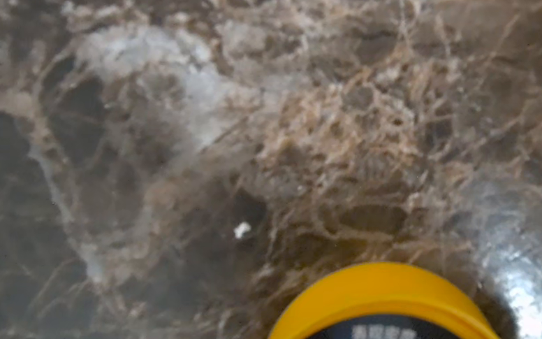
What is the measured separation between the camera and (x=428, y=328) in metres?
0.078

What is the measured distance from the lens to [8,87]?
0.105 meters

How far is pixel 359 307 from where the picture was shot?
8.0cm

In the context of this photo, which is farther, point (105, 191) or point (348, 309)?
point (105, 191)

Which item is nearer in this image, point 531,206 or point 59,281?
point 531,206

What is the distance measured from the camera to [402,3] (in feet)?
0.288

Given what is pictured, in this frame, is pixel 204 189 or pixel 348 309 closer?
pixel 348 309

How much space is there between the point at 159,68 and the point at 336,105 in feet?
0.115

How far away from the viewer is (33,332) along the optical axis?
113 millimetres

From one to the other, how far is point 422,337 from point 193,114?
58mm

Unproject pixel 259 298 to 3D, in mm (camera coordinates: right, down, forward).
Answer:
(-1, 25, 103)

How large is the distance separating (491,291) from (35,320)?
0.094 meters

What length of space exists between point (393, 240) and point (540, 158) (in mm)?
35

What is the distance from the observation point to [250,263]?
102mm

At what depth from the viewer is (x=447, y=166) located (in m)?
0.092

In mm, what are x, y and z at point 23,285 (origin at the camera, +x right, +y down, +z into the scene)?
(-47, 21, 112)

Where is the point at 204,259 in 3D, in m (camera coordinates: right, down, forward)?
(-0.012, 0.017, 0.104)

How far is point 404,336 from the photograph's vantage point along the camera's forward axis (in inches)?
3.08

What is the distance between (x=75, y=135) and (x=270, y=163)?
38 millimetres

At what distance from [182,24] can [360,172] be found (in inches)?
1.74

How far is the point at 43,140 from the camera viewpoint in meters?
0.105
